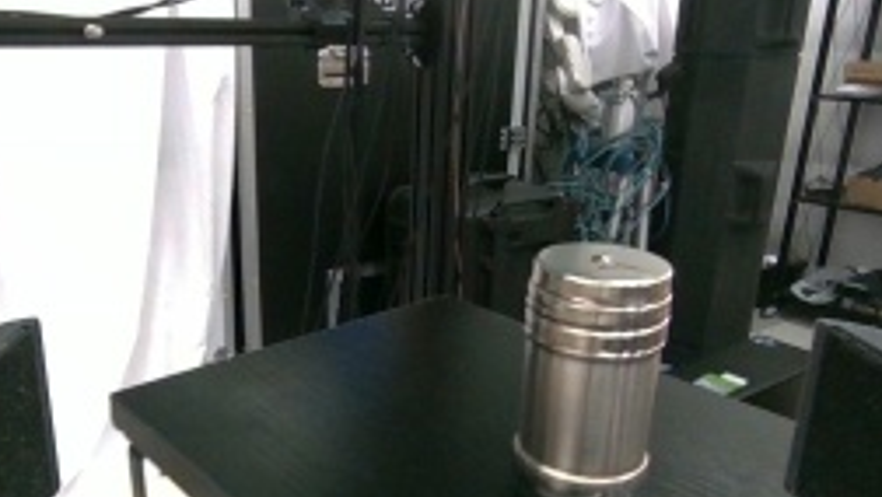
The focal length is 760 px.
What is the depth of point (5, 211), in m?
1.656
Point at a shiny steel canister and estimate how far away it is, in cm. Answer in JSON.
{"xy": [600, 285], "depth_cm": 21.0}
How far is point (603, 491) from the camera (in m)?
0.230
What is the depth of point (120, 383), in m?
1.776
